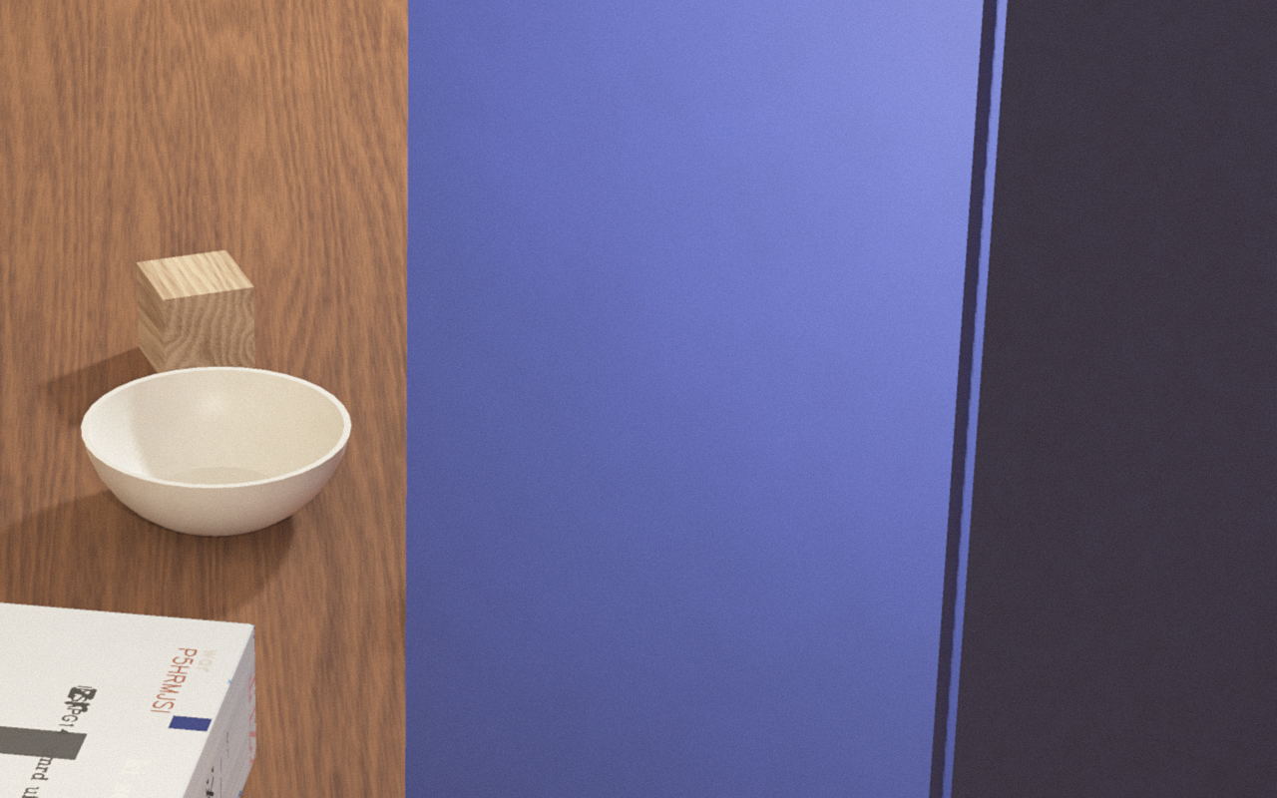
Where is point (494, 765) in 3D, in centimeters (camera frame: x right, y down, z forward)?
(-5.2, 13.3, 154.5)

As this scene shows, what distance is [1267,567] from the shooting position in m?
1.588

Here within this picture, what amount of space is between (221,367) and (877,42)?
69.8 cm

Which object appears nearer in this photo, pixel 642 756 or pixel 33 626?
pixel 642 756

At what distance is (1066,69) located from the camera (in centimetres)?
134.5

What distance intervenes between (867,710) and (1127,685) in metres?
0.134

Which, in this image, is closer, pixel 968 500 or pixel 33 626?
pixel 968 500

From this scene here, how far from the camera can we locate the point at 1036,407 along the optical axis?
4.579 feet

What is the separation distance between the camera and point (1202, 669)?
156.6 cm

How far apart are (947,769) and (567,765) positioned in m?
0.162

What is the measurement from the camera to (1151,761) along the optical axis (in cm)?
155.3

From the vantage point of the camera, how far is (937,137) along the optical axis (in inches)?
52.15

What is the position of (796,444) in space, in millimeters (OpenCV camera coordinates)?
(52, 15, 1404)

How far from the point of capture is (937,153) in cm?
132.7

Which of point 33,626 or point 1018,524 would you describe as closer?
point 1018,524

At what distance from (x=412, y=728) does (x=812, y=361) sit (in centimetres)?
26.3

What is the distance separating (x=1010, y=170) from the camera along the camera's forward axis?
1334mm

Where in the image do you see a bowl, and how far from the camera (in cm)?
(216, 447), 196.0 cm
